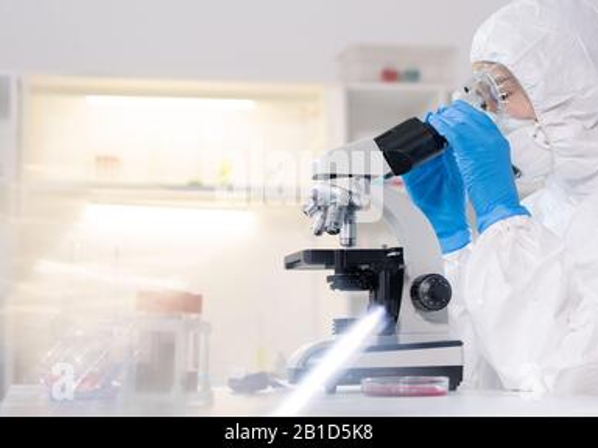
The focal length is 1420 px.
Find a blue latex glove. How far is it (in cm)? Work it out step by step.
Location: (480, 162)
Edge pixels: (453, 103), (505, 217)
Size in pixels = sqrt((505 - 453)^2 + (217 - 103)^2) = 125 px
Real size: about 15.8 cm
Distance = focal length * real size / size in pixels = 1420 * 15.8 / 125 = 179.5 cm
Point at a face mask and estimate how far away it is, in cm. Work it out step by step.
Location: (510, 123)
Edge pixels: (489, 117), (534, 125)
Size in pixels = sqrt((534 - 489)^2 + (125 - 117)^2) = 46 px
Real size: about 6.3 cm
Distance = focal length * real size / size in pixels = 1420 * 6.3 / 46 = 194.5 cm
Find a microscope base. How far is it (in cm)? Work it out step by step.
Location: (386, 363)
Edge pixels: (288, 367), (461, 360)
Size in pixels = sqrt((461 - 288)^2 + (367 - 360)^2) = 173 px
Real size: about 19.4 cm
Distance = focal length * real size / size in pixels = 1420 * 19.4 / 173 = 159.2 cm
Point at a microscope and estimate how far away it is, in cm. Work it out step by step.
Location: (385, 268)
Edge pixels: (379, 377), (397, 125)
Size in pixels = sqrt((397 - 379)^2 + (377 - 125)^2) = 253 px
Real size: about 29.1 cm
Distance = focal length * real size / size in pixels = 1420 * 29.1 / 253 = 163.3 cm
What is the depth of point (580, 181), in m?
1.892
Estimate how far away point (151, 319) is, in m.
1.459
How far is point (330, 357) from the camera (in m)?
1.589
